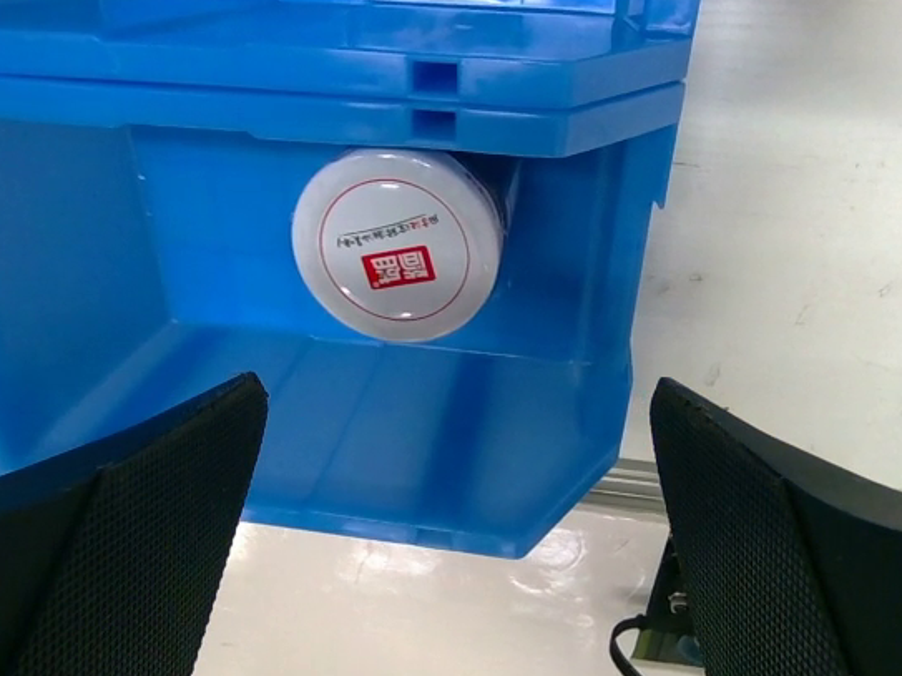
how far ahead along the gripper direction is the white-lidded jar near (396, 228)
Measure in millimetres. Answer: 55 mm
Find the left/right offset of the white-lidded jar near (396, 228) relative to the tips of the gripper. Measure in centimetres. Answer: Left: 2 cm
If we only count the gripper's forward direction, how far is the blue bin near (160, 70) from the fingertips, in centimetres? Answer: 7 cm
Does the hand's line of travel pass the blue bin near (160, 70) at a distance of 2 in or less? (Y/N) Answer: N
